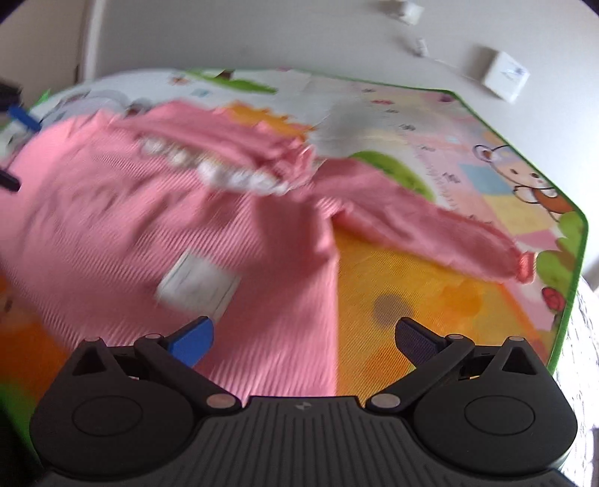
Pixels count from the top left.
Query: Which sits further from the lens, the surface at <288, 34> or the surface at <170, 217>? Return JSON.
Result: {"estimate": "surface at <288, 34>"}
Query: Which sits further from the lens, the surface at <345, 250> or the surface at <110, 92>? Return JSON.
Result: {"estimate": "surface at <110, 92>"}
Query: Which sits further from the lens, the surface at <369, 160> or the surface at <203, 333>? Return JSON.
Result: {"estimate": "surface at <369, 160>"}
